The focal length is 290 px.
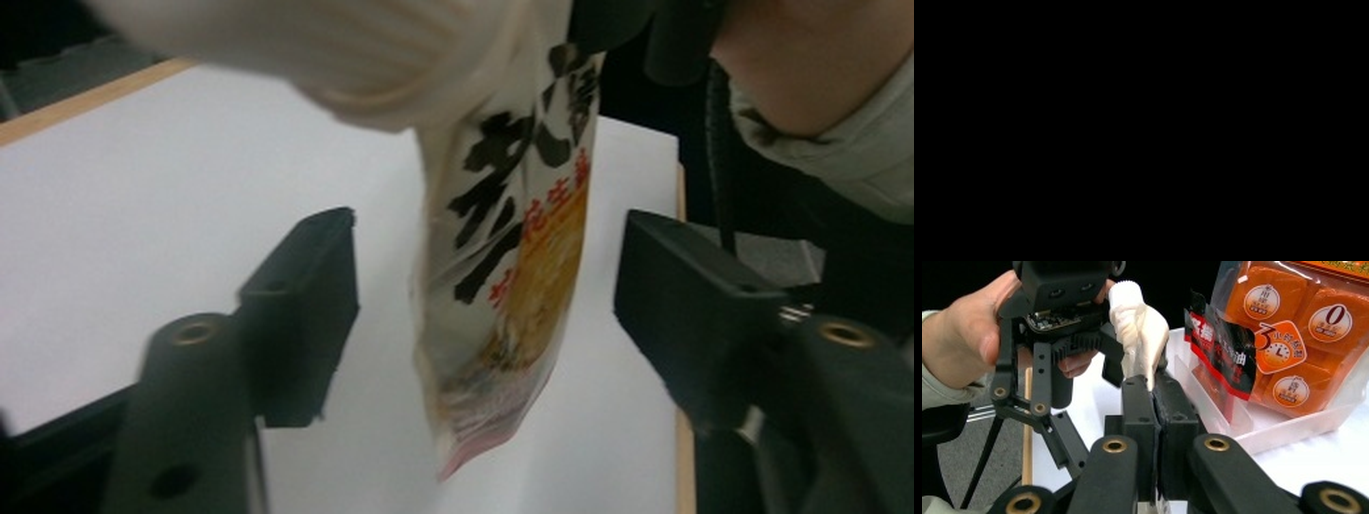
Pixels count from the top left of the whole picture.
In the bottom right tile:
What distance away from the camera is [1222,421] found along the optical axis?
0.281 meters

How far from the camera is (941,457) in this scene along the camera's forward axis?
1137 millimetres

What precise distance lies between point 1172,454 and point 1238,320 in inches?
11.14

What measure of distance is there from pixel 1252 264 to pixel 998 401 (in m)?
0.283

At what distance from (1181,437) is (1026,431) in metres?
0.324

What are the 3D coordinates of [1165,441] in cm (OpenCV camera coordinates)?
(0.5, 1.5, 7.8)

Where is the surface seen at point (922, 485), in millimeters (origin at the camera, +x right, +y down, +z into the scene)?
(-329, 145, 399)

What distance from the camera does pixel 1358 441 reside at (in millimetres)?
333

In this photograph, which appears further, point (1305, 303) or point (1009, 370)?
point (1305, 303)

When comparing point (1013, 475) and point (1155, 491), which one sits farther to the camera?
point (1013, 475)

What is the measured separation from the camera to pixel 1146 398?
0.282 feet

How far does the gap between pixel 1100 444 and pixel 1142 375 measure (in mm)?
37

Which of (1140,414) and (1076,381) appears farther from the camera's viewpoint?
(1076,381)

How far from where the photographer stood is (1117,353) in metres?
0.190

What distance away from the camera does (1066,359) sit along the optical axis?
19.9 centimetres

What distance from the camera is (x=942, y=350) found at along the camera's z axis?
24.5 centimetres

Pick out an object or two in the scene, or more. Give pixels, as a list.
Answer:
- clear tray (1273,424)

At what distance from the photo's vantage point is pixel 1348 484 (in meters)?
0.296
